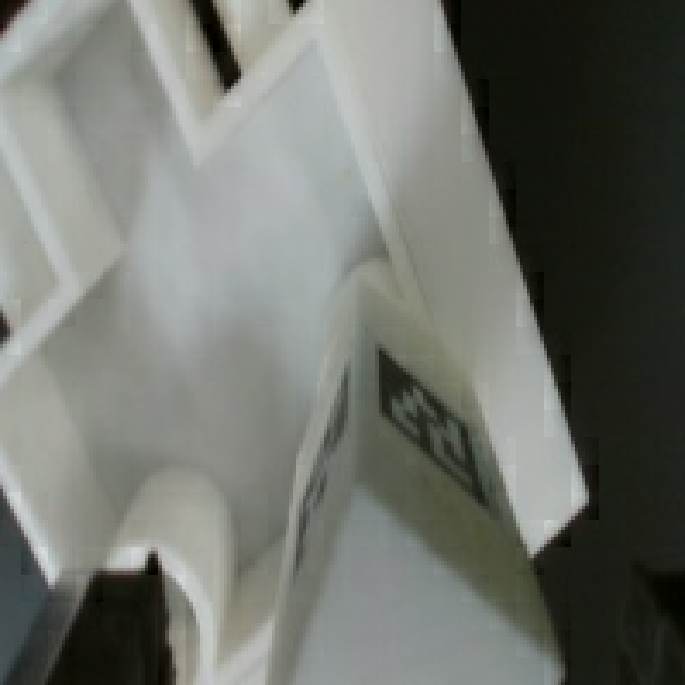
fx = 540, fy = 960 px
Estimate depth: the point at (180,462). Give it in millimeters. It's 167 mm away.
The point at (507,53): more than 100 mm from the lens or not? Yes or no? yes
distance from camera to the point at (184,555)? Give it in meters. 0.144 m.
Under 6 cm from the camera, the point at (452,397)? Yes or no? no
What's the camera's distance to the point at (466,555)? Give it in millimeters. I'd say 74 mm.
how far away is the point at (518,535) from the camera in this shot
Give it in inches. It's about 3.6 in away.
